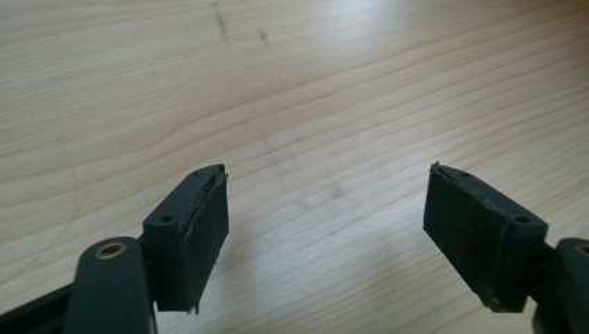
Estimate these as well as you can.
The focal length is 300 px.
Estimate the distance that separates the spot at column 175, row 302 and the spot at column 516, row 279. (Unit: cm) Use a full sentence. The estimated distance from the spot at column 516, row 279 to the spot at column 175, row 302 is 8.9 cm.
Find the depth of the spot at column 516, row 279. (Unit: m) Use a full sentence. The camera is separated from the spot at column 516, row 279 by 0.078 m.
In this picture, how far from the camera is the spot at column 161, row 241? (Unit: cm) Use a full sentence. The distance between the lens and the spot at column 161, row 241 is 7.3 cm.
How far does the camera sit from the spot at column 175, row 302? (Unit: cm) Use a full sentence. The z-distance from the camera to the spot at column 175, row 302 is 7.8 cm.
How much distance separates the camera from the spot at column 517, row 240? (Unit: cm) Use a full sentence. Measured from the camera, the spot at column 517, row 240 is 7.5 cm away.
